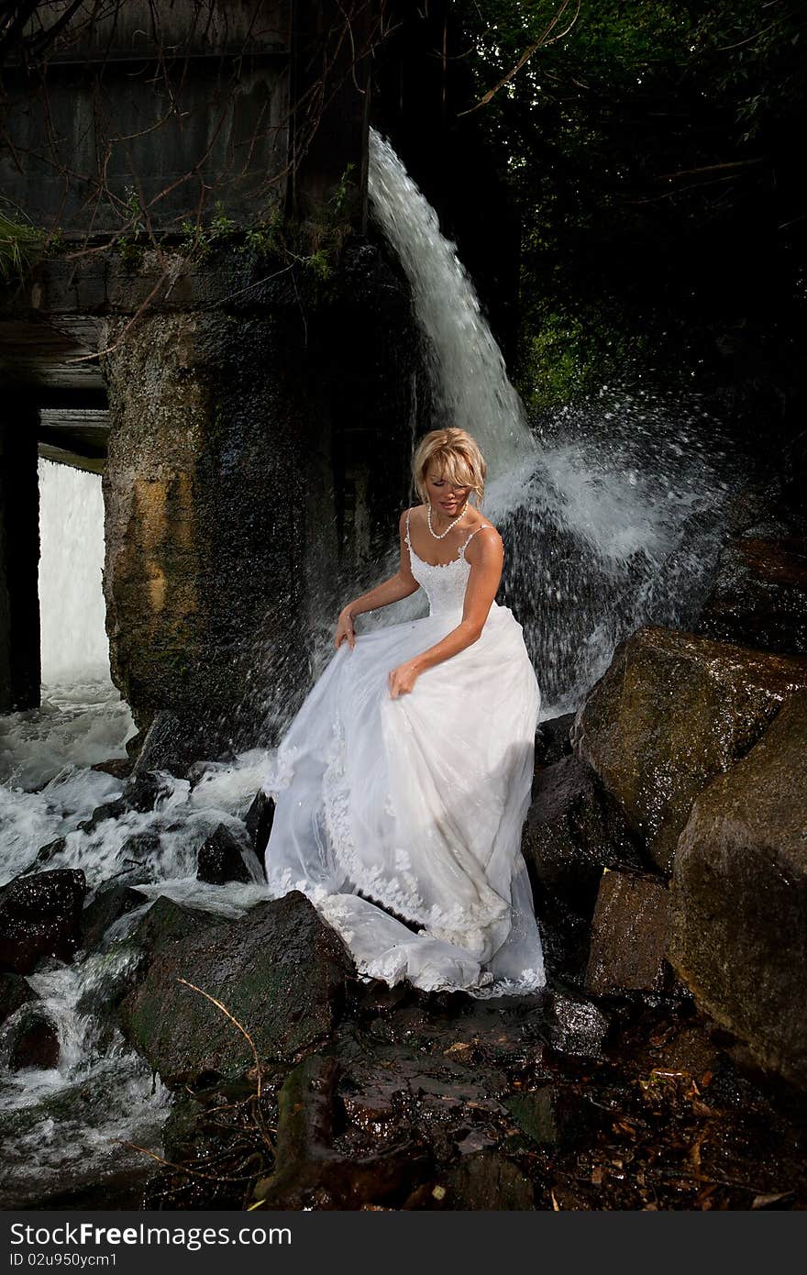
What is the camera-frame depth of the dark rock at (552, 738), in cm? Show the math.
Edge pixels: (574, 714), (537, 768)
Physical size across the line of sight ~ 39.4 cm
Size in the image = sqrt((574 - 537)**2 + (768 - 714)**2) = 65 px
Focal length ~ 870 px
Distance = focal length * physical size / size in the image = 870 * 39.4 / 65 = 527.4 cm
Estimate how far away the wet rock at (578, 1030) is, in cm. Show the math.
Edge pixels: (571, 996), (572, 1057)
Physical size across the line of sight ~ 22.6 cm
Size in the image = sqrt((572 - 571)**2 + (1057 - 996)**2) = 61 px
Distance = focal length * physical size / size in the image = 870 * 22.6 / 61 = 322.3 cm
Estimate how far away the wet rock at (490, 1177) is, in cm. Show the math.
Edge pixels: (446, 1187), (533, 1187)
Physical size across the line of sight ~ 23.1 cm
Size in the image = 533 - 446 = 87 px
Distance = focal length * physical size / size in the image = 870 * 23.1 / 87 = 231.0 cm
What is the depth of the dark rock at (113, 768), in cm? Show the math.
Edge pixels: (90, 769), (132, 767)
Physical size across the line of sight ~ 34.0 cm
Size in the image = sqrt((132 - 90)**2 + (769 - 767)**2) = 42 px
Distance = focal length * physical size / size in the image = 870 * 34.0 / 42 = 704.3 cm
